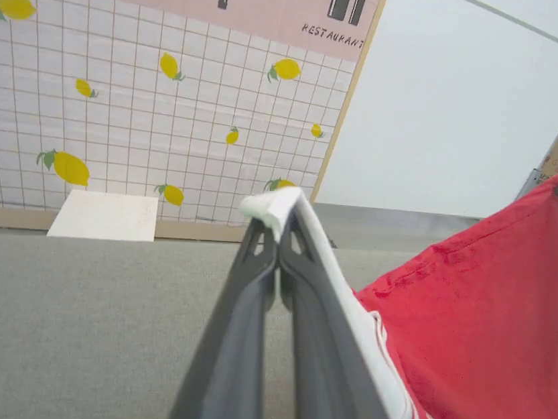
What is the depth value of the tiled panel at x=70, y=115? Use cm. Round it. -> 71
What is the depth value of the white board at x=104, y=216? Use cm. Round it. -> 77
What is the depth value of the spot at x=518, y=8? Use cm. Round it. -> 108
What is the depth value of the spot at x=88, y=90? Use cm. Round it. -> 69
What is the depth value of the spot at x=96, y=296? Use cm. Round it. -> 32
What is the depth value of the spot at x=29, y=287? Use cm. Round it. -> 31
